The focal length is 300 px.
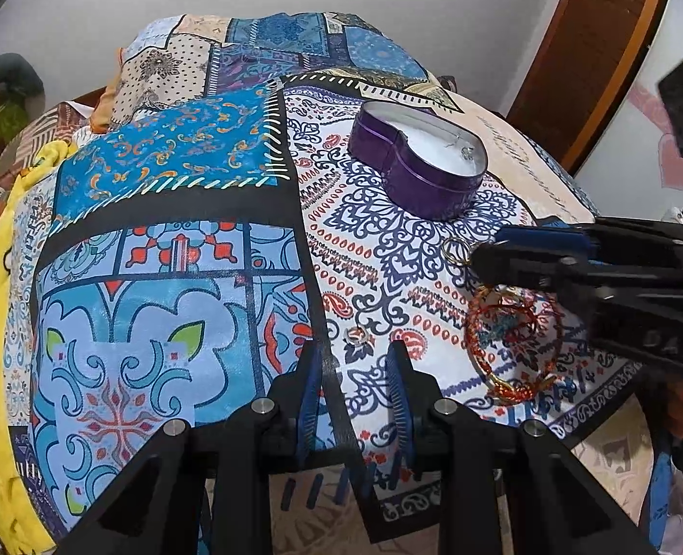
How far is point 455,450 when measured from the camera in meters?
0.06

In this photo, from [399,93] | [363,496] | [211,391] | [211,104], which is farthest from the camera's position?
[399,93]

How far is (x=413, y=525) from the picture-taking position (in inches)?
3.04

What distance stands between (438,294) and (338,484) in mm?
99

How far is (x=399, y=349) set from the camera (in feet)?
0.36

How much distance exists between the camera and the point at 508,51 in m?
1.36

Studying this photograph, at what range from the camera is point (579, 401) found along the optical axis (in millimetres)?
98

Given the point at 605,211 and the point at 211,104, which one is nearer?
the point at 211,104

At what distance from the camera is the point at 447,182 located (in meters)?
0.15

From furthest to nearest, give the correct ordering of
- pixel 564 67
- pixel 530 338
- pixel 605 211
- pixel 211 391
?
pixel 564 67 > pixel 605 211 > pixel 530 338 > pixel 211 391

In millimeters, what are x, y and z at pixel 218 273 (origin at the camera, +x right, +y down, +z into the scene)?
(-57, -2, 130)

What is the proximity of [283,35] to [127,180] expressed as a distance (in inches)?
25.98

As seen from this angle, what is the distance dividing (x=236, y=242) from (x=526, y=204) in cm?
20.7

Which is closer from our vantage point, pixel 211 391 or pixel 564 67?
pixel 211 391

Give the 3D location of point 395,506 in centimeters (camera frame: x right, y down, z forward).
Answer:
(1.8, 8.3, 8.3)

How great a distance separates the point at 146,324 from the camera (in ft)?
0.36

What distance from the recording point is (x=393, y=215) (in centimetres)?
17.1

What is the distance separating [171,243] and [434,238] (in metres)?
0.14

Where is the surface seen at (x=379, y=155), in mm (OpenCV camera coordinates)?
(25, -80, 183)

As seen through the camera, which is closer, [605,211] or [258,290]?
[258,290]

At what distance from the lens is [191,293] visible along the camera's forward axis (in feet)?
0.40

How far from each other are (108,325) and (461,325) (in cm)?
16.5

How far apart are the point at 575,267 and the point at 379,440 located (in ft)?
0.32
